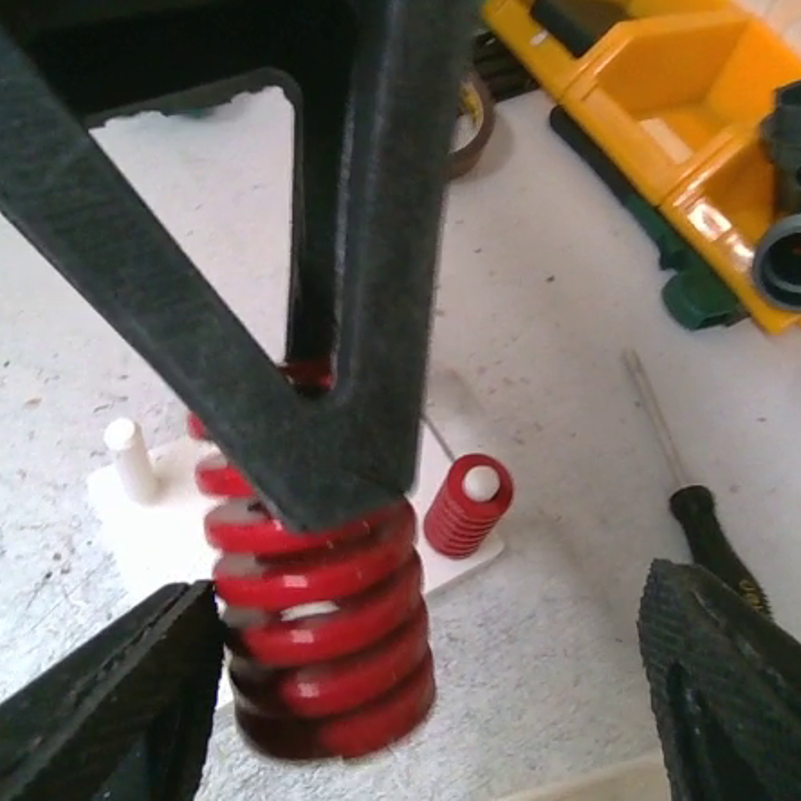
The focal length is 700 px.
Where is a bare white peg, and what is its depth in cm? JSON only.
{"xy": [121, 444], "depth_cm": 26.7}
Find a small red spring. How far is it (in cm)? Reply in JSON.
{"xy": [466, 504], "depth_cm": 29.1}
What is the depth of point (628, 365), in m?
0.432
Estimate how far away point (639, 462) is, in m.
0.394
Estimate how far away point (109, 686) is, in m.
0.064
